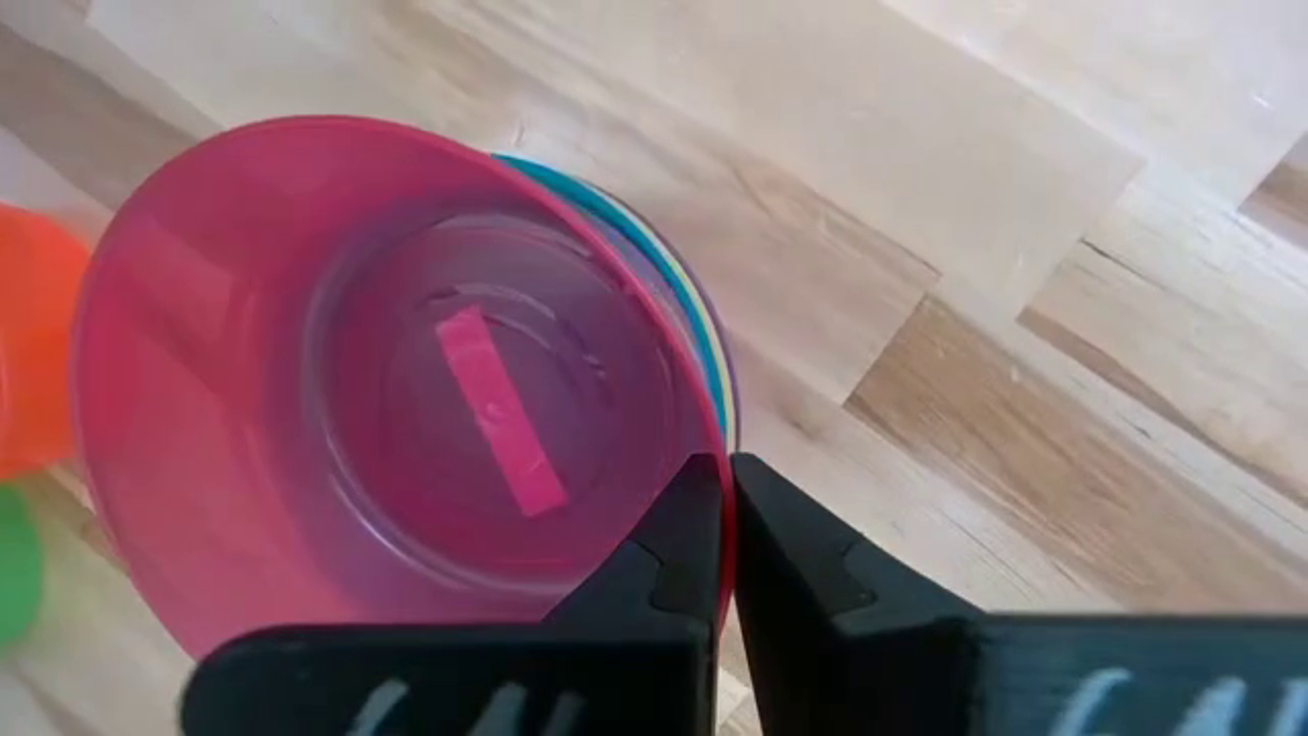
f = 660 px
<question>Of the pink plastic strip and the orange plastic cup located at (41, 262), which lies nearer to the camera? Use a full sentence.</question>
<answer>Between the pink plastic strip and the orange plastic cup located at (41, 262), the one closer to the camera is the pink plastic strip.</answer>
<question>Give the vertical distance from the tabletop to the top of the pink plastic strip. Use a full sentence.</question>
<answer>The top of the pink plastic strip is 6.8 cm above the tabletop.</answer>
